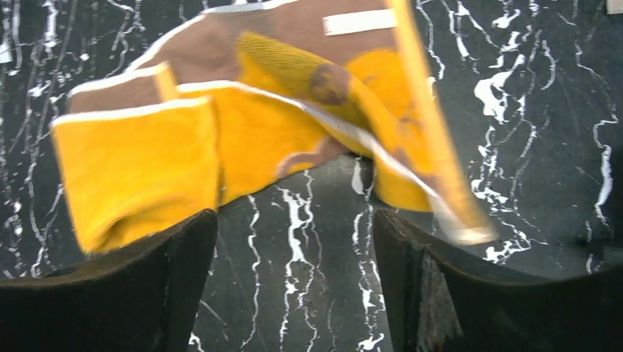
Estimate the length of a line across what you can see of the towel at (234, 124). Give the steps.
Actual span ≈ 31.9 cm
Endpoints: (51, 128), (444, 120)
Apparent span = √((444 − 51)² + (128 − 120)²) = 393 px
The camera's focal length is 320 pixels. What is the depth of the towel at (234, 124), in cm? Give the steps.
Depth = focal length × actual span / apparent span = 320 × 31.9 / 393 = 26.0 cm
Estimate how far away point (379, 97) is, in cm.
26.6
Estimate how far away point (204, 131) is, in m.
0.262
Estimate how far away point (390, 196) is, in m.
0.258
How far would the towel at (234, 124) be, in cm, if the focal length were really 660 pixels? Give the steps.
Depth = focal length × actual span / apparent span = 660 × 31.9 / 393 = 53.6 cm
